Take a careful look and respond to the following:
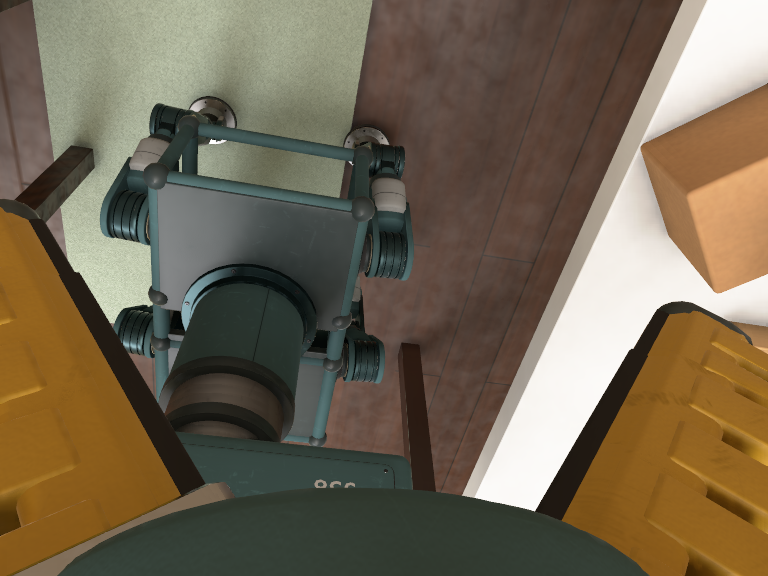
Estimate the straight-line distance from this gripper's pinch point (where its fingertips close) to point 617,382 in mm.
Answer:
49

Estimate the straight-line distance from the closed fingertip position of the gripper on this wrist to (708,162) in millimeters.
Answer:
388

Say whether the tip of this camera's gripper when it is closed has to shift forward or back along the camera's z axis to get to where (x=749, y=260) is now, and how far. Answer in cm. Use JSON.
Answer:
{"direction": "forward", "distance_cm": 31.5}

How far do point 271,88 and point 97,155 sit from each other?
0.40 metres

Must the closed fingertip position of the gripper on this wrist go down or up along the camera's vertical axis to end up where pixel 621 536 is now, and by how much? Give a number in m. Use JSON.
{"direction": "down", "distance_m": 0.023}

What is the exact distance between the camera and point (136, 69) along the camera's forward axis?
1.13m

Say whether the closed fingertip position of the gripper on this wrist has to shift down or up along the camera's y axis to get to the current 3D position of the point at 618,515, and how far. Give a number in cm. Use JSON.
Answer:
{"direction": "down", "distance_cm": 2.1}

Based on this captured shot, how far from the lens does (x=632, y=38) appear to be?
113.3 centimetres

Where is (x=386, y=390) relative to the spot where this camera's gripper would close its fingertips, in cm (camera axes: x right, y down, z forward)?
(1.2, 28.5, 155.4)

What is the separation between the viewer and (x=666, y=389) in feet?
0.30

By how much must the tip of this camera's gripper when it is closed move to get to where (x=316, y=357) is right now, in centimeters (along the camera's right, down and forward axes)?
(-10.2, 10.4, 81.3)

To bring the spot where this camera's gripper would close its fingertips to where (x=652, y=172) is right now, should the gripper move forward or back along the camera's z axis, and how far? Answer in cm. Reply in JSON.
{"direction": "forward", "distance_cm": 35.0}

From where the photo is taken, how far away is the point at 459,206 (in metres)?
1.33

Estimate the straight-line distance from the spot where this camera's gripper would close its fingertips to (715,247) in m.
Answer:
0.40

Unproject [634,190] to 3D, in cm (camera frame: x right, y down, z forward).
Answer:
(21.1, -8.2, 49.8)

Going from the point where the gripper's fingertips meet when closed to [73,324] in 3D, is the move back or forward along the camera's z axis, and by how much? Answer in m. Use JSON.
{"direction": "back", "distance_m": 0.039}

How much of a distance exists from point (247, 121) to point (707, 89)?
3.055 ft

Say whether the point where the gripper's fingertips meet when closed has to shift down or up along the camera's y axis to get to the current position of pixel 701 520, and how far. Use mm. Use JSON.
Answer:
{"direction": "down", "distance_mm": 22}

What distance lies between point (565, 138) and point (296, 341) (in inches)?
30.57

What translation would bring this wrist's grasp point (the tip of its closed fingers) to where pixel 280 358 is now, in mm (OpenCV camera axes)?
(-124, 82, 619)
